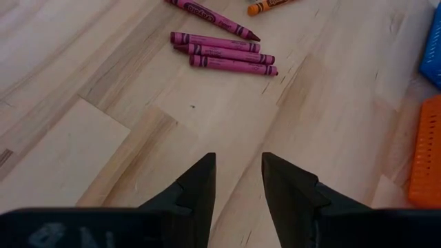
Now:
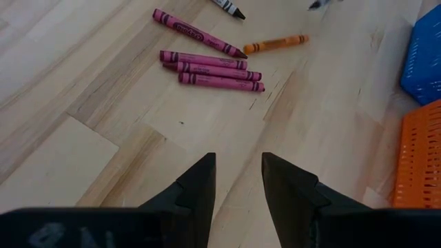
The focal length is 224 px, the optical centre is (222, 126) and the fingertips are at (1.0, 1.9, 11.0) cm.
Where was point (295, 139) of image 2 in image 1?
[308, 125]
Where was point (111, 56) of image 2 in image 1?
[122, 37]
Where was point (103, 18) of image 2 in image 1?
out of view
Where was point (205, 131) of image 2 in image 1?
[217, 115]
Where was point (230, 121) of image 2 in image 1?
[242, 105]
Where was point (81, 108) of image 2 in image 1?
[92, 90]
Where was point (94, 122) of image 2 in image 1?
[105, 105]
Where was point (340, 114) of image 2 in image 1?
[355, 100]
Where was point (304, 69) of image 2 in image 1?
[319, 53]
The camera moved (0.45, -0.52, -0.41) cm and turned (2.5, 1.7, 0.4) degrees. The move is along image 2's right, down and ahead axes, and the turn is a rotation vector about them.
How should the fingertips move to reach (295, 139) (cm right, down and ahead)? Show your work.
Same point in image 1: (308, 125)
Lens distortion: small
Without the rotation = (308, 125) rotated by (-2.5, -1.7, -0.4) degrees = (301, 134)
Shift in x = 301 - 295 = 6 px, too small to triangulate
Estimated depth ~ 22.3 cm
Right of the camera = (x - centre x) * depth / focal length = (295 - 222) * 22.3 / 224 = 7.3 cm
Down from the camera = (y - centre y) * depth / focal length = (139 - 126) * 22.3 / 224 = 1.3 cm
From the fingertips = (right, down, depth) - fingertips = (7.3, 1.3, 22.3) - (1.0, 1.9, 11.0) = (6.3, -0.6, 11.3) cm
Between the fingers? no
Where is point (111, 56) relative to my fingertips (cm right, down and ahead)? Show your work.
Same point in image 1: (122, 37)
Lens distortion: small
Without the rotation = (122, 37) rotated by (-2.5, -1.7, -0.4) degrees = (115, 48)
Shift in y = 48 - 56 = -8 px, too small to triangulate
Estimated depth ~ 17.7 cm
Right of the camera = (x - centre x) * depth / focal length = (111 - 222) * 17.7 / 224 = -8.8 cm
Down from the camera = (y - centre y) * depth / focal length = (56 - 126) * 17.7 / 224 = -5.5 cm
From the fingertips = (right, down, depth) - fingertips = (-8.8, -5.5, 17.7) - (1.0, 1.9, 11.0) = (-9.8, -7.4, 6.7) cm
Between the fingers? no
